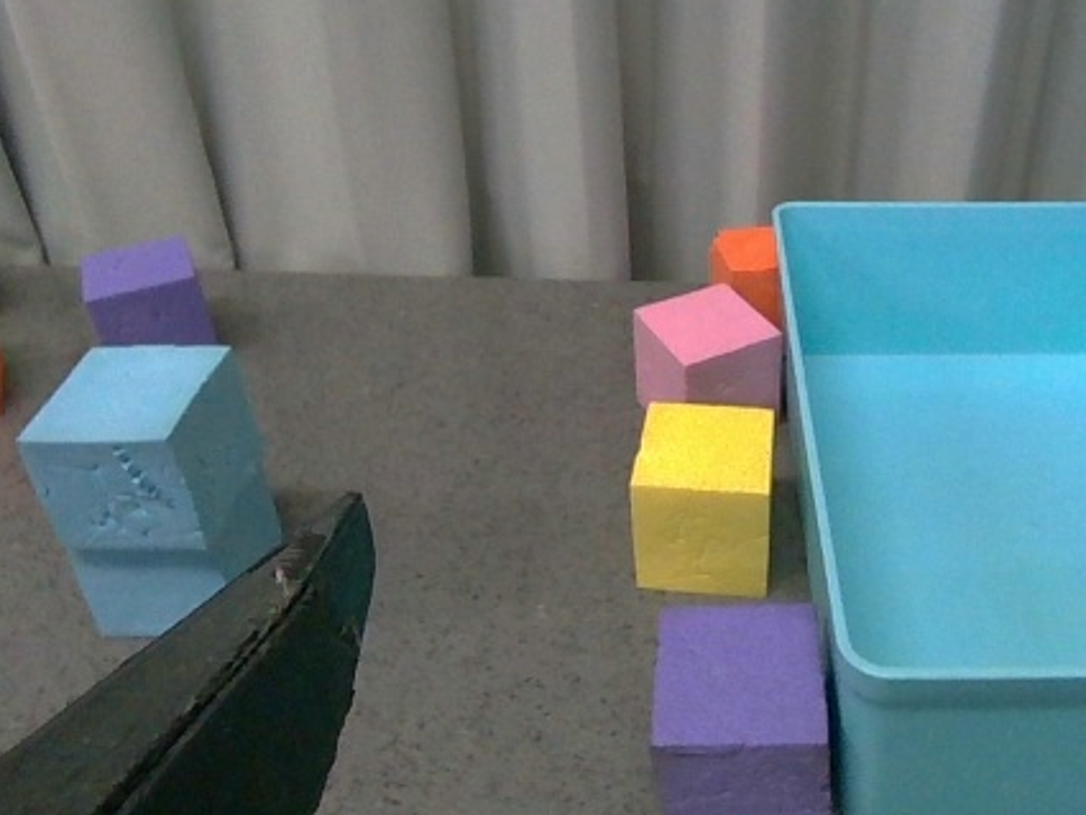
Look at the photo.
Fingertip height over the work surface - 28.0 centimetres
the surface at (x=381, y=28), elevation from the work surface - 17.9 centimetres
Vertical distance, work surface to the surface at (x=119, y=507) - 7.7 centimetres
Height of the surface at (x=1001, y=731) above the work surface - 7.0 centimetres
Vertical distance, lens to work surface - 35.0 centimetres
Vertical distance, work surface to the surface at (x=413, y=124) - 11.3 centimetres
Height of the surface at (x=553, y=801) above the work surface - 0.0 centimetres
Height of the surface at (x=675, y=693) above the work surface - 6.0 centimetres
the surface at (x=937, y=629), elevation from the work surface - 0.0 centimetres
